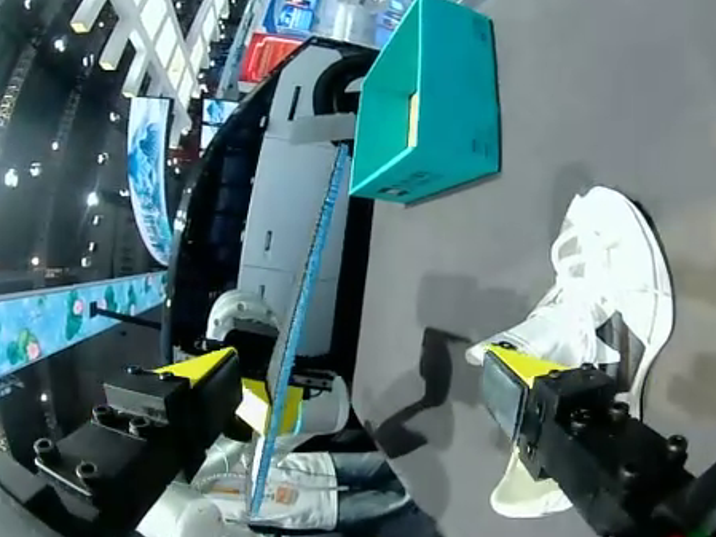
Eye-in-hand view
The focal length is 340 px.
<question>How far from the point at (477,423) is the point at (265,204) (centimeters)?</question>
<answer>241.9 cm.</answer>
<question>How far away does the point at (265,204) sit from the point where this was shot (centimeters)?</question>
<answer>255.9 cm.</answer>
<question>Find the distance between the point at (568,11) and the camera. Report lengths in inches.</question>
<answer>10.8 in.</answer>
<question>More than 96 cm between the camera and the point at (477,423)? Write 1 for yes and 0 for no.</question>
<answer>0</answer>
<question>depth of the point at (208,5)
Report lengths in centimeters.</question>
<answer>515.4 cm.</answer>
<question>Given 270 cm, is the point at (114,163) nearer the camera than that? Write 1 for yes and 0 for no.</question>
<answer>0</answer>
